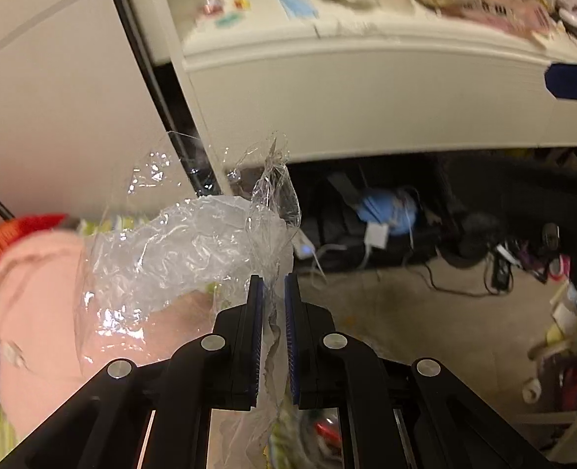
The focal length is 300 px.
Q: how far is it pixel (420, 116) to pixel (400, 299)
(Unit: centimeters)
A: Approximately 66.4 centimeters
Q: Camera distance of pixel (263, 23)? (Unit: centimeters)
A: Approximately 30.1 centimeters
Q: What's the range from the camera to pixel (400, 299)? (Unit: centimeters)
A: Approximately 89.3 centimeters
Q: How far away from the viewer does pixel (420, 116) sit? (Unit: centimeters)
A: Approximately 36.4 centimeters
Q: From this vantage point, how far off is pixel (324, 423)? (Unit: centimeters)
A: Approximately 55.2 centimeters
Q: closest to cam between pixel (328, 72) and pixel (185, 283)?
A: Pixel (185, 283)
